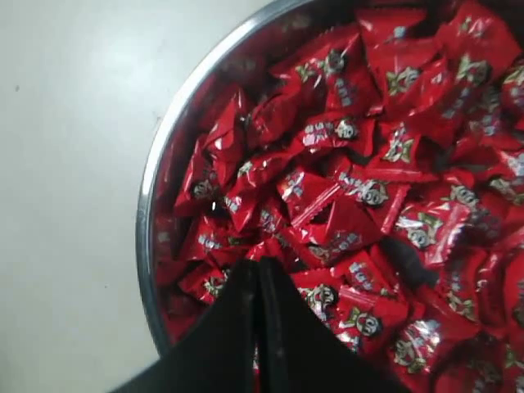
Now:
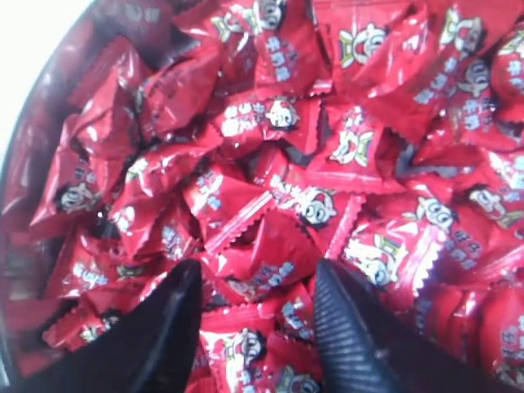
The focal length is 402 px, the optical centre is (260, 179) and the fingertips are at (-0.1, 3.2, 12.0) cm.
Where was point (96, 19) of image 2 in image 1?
[217, 70]
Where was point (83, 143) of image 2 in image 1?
[210, 152]
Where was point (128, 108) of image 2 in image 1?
[240, 128]
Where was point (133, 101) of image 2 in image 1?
[242, 124]
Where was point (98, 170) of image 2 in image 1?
[219, 170]
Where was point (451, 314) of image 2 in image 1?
[478, 269]
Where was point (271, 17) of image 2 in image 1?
[337, 66]
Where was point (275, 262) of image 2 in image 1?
[344, 233]
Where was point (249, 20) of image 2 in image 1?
[322, 68]
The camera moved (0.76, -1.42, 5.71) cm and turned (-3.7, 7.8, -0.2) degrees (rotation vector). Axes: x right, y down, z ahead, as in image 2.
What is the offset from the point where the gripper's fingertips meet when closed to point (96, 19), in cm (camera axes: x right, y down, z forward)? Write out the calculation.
Match in image 1: (217, 70)
Lens distortion: small
With the camera's turn undone = (217, 70) rotated by (3.7, -7.8, 0.2) degrees = (159, 38)
Disparity in x = 159 − 96 = 63 px
Pixels from centre = 159 − 260 = -101 px
Depth = (focal length × move right − pixels from centre × move ahead) ÷ disparity = (402 × 0.76 − (-101) × 5.71) ÷ 63 = (305.52 − (-576.71)) ÷ 63 = 882.23 ÷ 63 = 14.0 cm
Right of the camera = (x − centre x) × depth ÷ focal length = (96 − 260) × 14.0 ÷ 402 = -5.7 cm
Down from the camera = (y − centre y) × depth ÷ focal length = (19 − 179) × 14.0 ÷ 402 = -5.6 cm
From the fingertips = (right, down, depth) − fingertips = (-5.7, -5.6, 14.0) − (-0.1, 3.2, 12.0) = (-5.6, -8.8, 2.0) cm
If I closed now, would that point be between the fingertips? no
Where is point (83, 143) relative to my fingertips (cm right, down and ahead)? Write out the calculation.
Match in image 1: (210, 152)
Lens distortion: small
With the camera's turn undone = (210, 152) rotated by (3.7, -7.8, 0.2) degrees = (153, 124)
Disparity in x = 153 − 83 = 70 px
Pixels from centre = 153 − 260 = -107 px
Depth = (focal length × move right − pixels from centre × move ahead) ÷ disparity = (402 × 0.76 − (-107) × 5.71) ÷ 70 = (305.52 − (-610.97)) ÷ 70 = 916.49 ÷ 70 = 13.1 cm
Right of the camera = (x − centre x) × depth ÷ focal length = (83 − 260) × 13.1 ÷ 402 = -5.8 cm
Down from the camera = (y − centre y) × depth ÷ focal length = (143 − 179) × 13.1 ÷ 402 = -1.2 cm
From the fingertips = (right, down, depth) − fingertips = (-5.8, -1.2, 13.1) − (-0.1, 3.2, 12.0) = (-5.7, -4.4, 1.1) cm
If I closed now, would that point be between the fingertips? no
